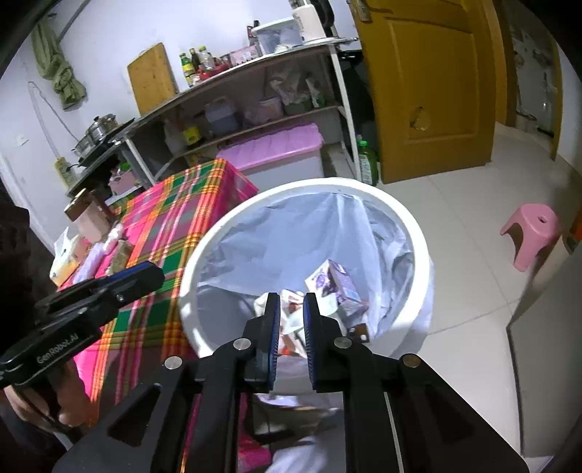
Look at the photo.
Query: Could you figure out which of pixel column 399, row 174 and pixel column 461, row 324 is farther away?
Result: pixel column 399, row 174
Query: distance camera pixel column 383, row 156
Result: 927 millimetres
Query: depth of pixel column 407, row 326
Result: 128 millimetres
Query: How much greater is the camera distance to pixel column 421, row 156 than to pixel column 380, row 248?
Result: 674 millimetres
